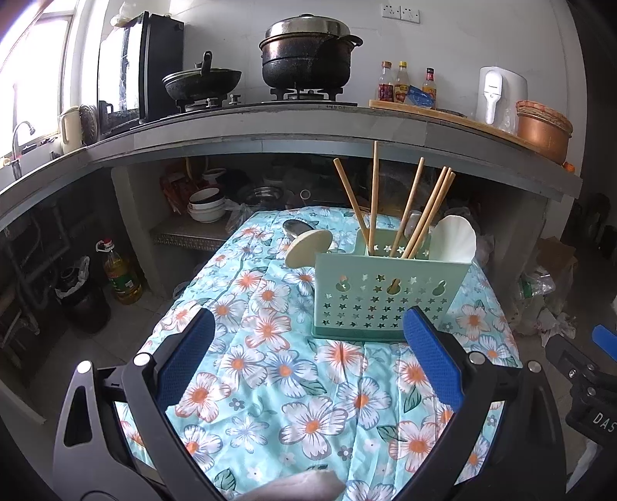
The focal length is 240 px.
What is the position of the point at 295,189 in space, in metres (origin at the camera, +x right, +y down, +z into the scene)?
(-0.058, -0.219, 0.922)

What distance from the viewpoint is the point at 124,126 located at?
759 mm

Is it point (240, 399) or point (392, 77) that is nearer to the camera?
point (240, 399)

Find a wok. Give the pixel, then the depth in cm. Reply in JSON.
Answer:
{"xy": [203, 80], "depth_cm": 58.7}

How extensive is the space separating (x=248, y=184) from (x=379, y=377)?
1051mm

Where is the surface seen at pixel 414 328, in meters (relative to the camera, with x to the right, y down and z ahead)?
(0.050, 0.040, 0.100)

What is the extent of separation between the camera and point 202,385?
0.755ft

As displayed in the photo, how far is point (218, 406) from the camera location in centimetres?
21.0

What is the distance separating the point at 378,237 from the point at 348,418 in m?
0.225

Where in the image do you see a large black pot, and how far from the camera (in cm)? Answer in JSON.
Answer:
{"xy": [308, 53], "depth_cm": 47.6}

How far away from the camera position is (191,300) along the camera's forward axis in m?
0.353

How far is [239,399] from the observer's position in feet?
0.725

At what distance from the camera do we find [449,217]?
251mm

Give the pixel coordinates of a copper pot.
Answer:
(544, 130)

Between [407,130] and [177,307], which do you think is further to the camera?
[407,130]

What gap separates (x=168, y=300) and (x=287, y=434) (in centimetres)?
104.6

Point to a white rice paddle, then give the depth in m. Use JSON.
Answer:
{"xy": [455, 239], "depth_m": 0.251}

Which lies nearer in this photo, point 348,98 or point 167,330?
point 167,330

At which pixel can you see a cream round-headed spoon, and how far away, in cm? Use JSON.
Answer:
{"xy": [306, 244], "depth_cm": 23.2}

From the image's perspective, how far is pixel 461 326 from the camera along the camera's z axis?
30.4 cm

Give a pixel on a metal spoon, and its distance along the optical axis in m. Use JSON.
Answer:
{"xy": [294, 227], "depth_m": 0.320}

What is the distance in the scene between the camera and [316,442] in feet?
0.606

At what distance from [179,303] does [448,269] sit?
403mm
